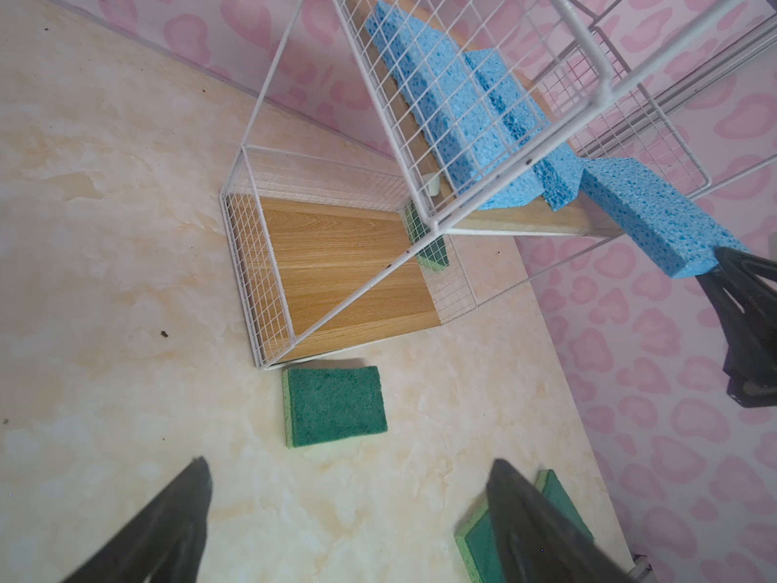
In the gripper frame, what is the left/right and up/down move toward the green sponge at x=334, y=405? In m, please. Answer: Left by 0.015 m and down by 0.166 m
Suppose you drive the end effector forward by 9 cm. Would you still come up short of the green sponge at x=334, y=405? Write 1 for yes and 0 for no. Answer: 1
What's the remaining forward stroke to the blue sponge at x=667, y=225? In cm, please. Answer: 17.5 cm
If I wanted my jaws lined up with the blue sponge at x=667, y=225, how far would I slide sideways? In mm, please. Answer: Right by 238 mm
